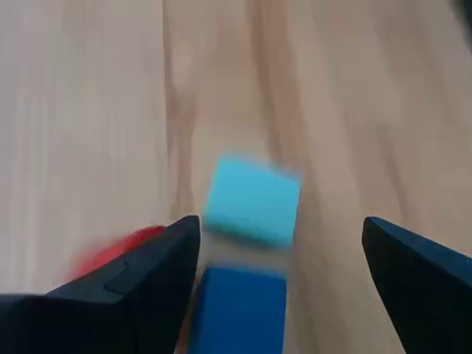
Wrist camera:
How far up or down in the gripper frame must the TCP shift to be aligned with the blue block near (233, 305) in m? 0.017 down
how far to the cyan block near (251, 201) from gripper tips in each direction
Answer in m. 0.010 left, then 0.008 up, then 0.012 forward
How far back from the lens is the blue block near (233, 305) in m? 0.101
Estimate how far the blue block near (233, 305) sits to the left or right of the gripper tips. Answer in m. 0.016 left
